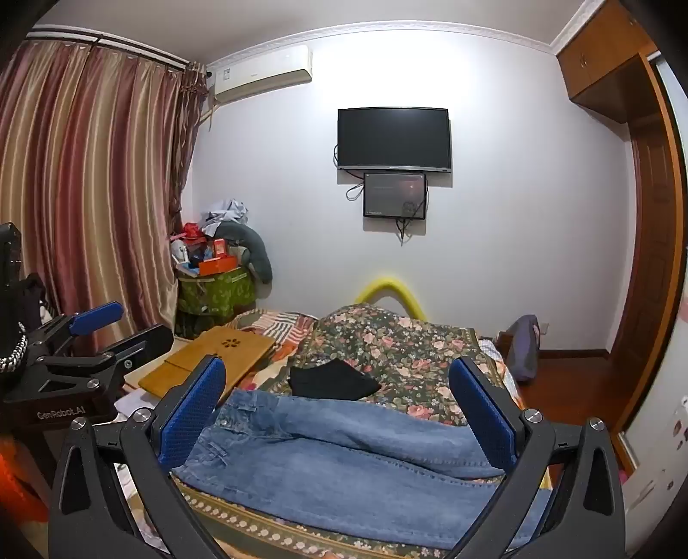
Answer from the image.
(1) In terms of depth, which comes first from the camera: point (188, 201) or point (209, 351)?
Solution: Point (209, 351).
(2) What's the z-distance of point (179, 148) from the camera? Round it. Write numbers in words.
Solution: One hundred sixty-nine centimetres.
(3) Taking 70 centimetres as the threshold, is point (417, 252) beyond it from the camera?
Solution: Yes.
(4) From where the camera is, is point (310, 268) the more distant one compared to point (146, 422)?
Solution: Yes.
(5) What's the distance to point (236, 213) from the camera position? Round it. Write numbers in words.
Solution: One hundred eighty-six centimetres.
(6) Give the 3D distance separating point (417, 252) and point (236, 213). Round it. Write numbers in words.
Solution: One hundred thirty-four centimetres.
